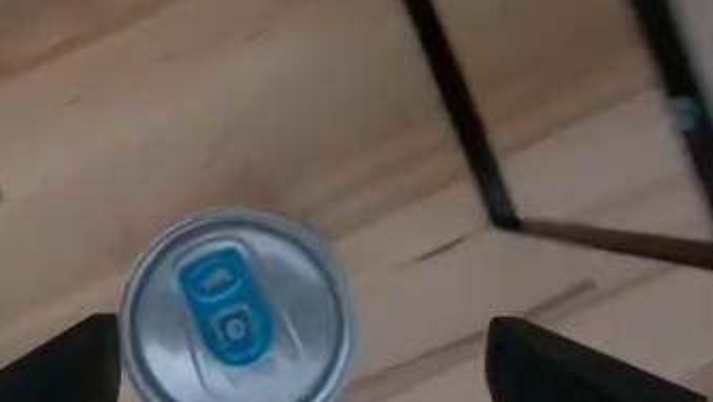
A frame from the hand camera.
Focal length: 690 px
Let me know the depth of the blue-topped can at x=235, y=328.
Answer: Around 5.7 in.
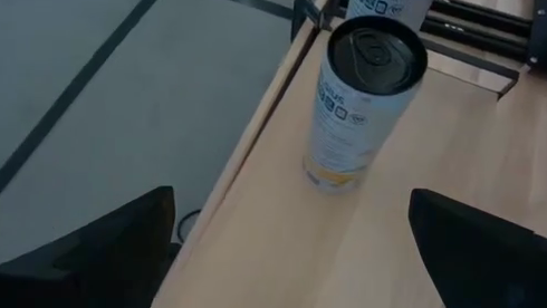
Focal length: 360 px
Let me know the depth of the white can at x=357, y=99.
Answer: Around 7.4 in.
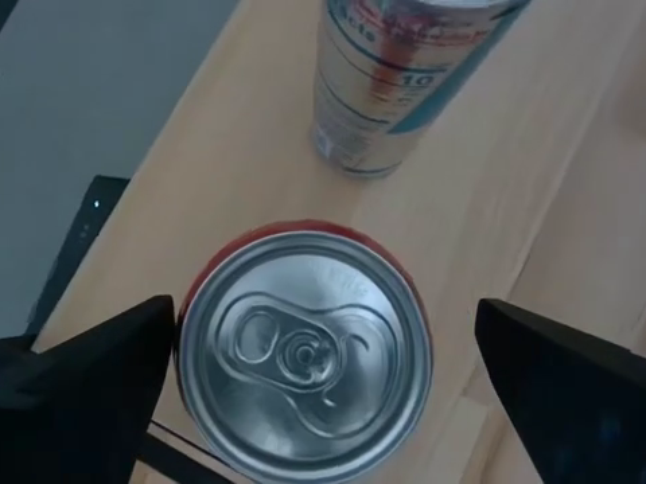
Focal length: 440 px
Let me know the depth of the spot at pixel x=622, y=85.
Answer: Around 15.7 in.
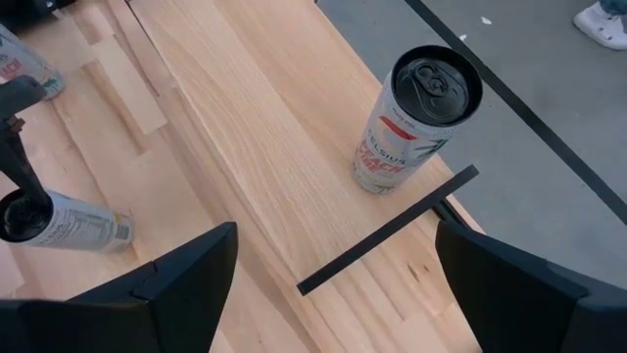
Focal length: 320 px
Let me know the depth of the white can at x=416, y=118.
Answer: Around 7.1 in.
